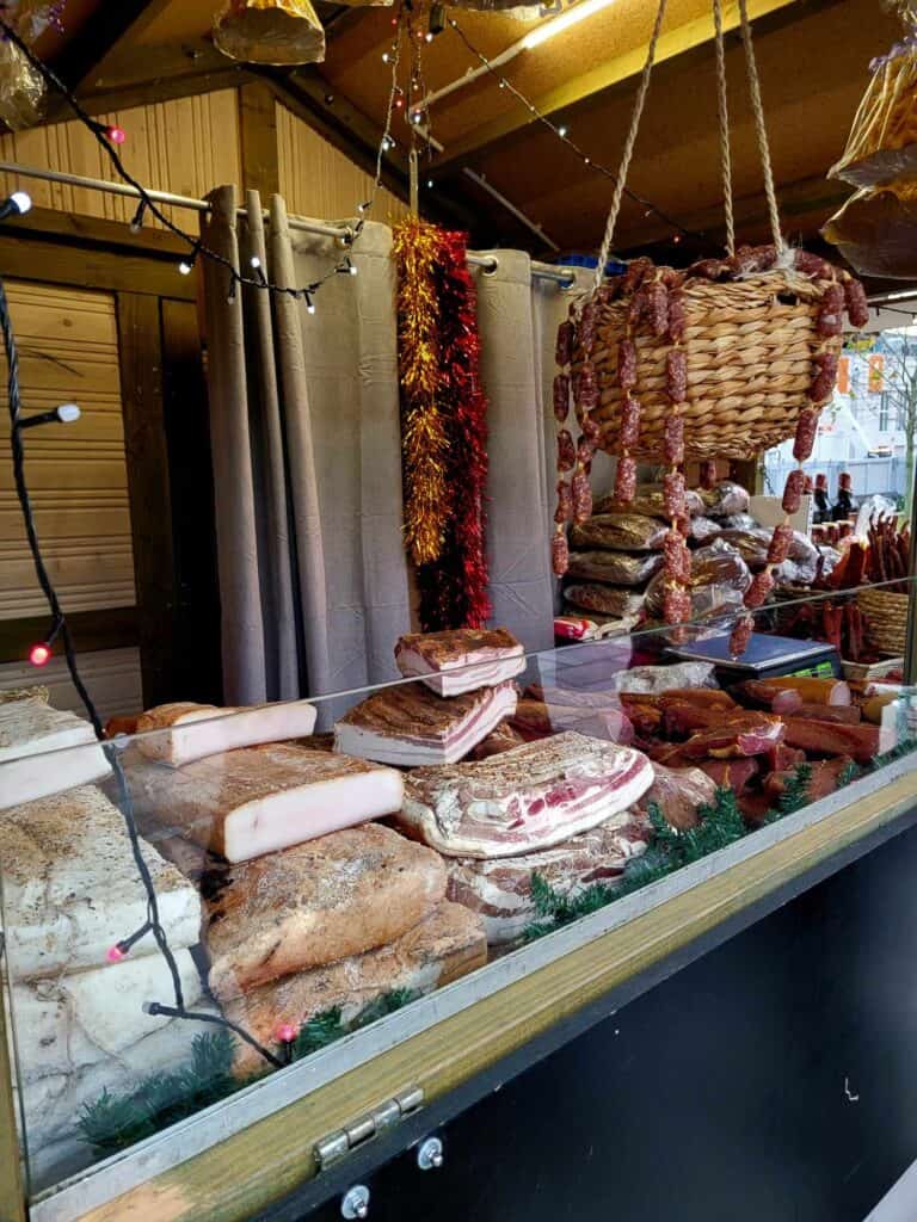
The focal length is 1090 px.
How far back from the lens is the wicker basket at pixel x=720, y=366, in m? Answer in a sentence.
The wicker basket at pixel x=720, y=366 is at a depth of 1.54 m.
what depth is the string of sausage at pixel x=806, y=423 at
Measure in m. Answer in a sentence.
The range from the camera to the string of sausage at pixel x=806, y=423 is 1.63 m.
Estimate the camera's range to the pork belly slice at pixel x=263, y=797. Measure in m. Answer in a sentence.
The pork belly slice at pixel x=263, y=797 is at a depth of 1.25 m.
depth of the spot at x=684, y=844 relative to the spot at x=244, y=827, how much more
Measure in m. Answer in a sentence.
The camera's distance to the spot at x=684, y=844 is greater than its distance to the spot at x=244, y=827 by 0.26 m.
